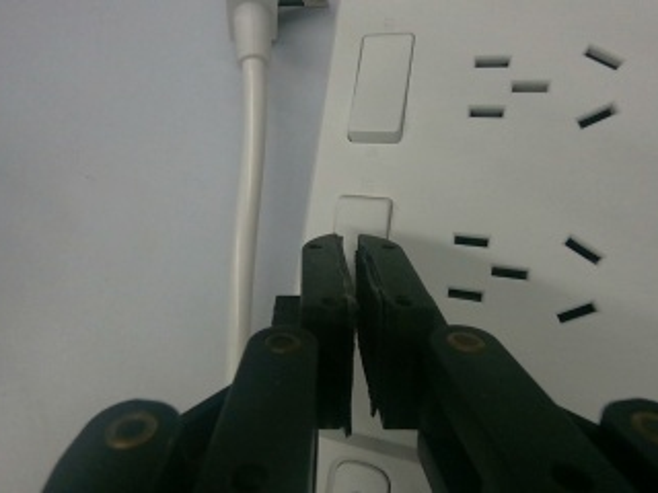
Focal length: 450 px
For this image, determine the depth of the small rocker switch near (x=362, y=218). Reply in plain English.
Somewhere near 115 mm.
How far does the camera sit from the spot at (x=262, y=321)? Reply in plain English.
I'd say 147 mm.
The spot at (x=196, y=358) or the spot at (x=375, y=27): which one is farther away from the camera? Reply in plain English.
The spot at (x=196, y=358) is the farther one.
Out of the spot at (x=646, y=192) and the spot at (x=286, y=50), which one is the farther away? Reply in plain English.
The spot at (x=286, y=50) lies farther out.
Estimate how far the small rocker switch near (x=362, y=218) lies from the spot at (x=375, y=27) in the physical scene. Reply in plain English.
52 mm or so.
am i right that the spot at (x=9, y=372) is further from camera than the spot at (x=465, y=280)
Yes
